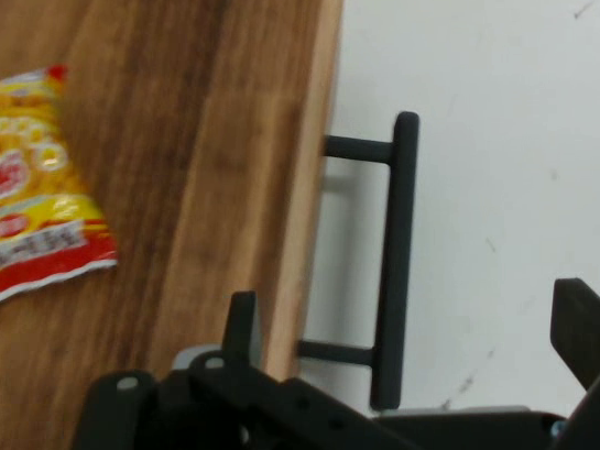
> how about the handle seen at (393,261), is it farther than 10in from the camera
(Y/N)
Y.
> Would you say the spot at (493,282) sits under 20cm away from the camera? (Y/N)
N.
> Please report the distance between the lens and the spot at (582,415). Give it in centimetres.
Estimated at 10.6cm.
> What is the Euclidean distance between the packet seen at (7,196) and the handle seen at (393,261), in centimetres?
I'd say 19.3cm.
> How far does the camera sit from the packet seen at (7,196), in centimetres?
It's about 27.2cm away.
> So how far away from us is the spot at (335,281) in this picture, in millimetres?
That's 409mm.
